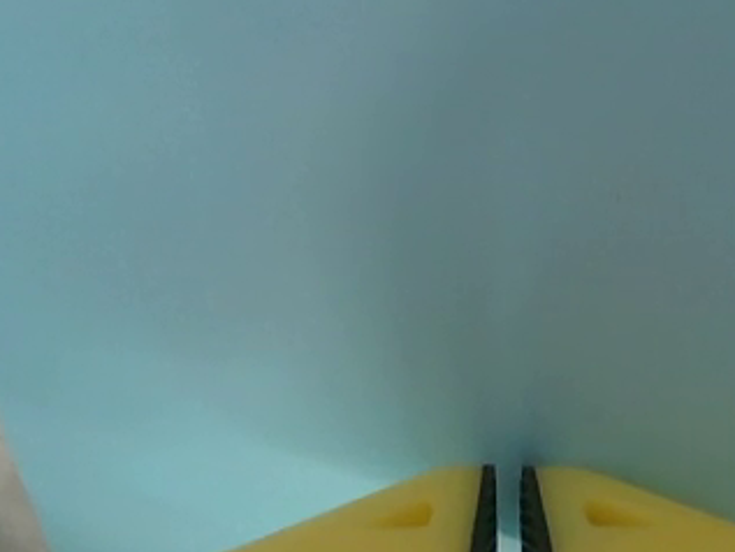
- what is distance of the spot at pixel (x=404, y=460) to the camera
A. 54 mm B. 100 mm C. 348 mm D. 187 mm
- B.
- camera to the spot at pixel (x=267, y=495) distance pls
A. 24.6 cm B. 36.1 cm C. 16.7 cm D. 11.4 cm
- D.
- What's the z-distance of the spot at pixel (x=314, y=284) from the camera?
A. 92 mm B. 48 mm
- A.
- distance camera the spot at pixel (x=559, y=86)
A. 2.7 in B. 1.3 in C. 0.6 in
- A.
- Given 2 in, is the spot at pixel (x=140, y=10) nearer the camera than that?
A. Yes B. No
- B.
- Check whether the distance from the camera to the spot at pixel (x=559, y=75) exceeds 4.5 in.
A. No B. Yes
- A.
